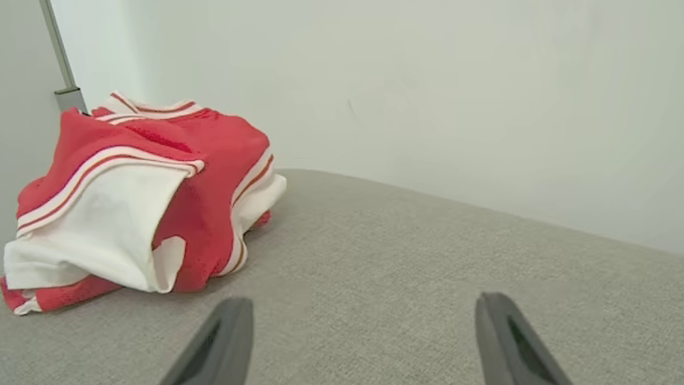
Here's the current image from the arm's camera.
Which is the far one, the garment near 131,202 or pixel 118,75?
pixel 118,75

Does the gap between the lens and pixel 528,240 exceed 0.2 m?
yes

dist the garment near 131,202 to pixel 224,232 in m? No need to be exact.
0.06 m

Can you tell how much farther the camera is from pixel 224,232 than from pixel 458,382 in m? No need to be exact.
0.13 m

depth from camera for pixel 367,211
Use m. No need to be exact.
0.46 m

How far away from the viewer does pixel 590,171 sit in m? No need to be exact.
0.56 m

Quick one: depth of pixel 495,123 in m? No need to be exact.
0.62 m

Judging from the image, how far is pixel 118,75 from pixel 495,123 in m? No need to be exact.
0.82 m

